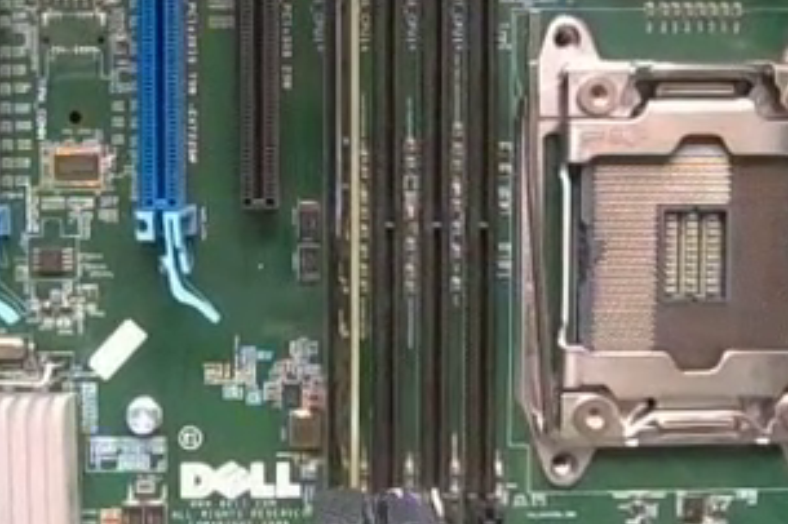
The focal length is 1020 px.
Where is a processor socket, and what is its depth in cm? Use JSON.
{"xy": [693, 192], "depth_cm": 22.2}
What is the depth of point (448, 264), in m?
0.221
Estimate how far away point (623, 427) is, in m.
0.221
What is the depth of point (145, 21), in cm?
21.1
